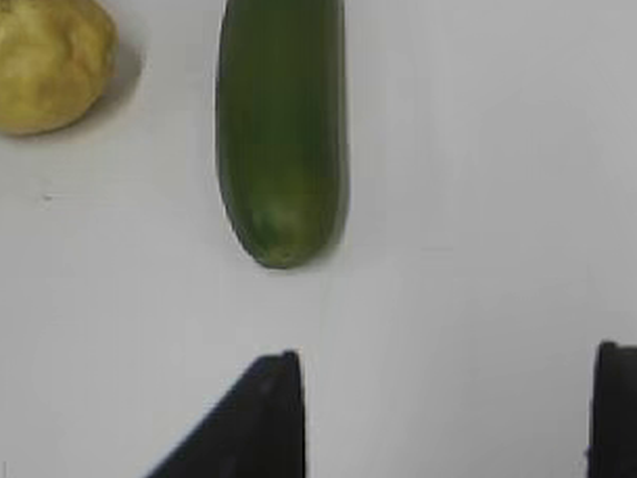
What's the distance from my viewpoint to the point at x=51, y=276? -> Approximately 41.6 cm.
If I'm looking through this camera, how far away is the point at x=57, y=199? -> Roughly 43.6 cm.
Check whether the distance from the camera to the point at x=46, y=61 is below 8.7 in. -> no
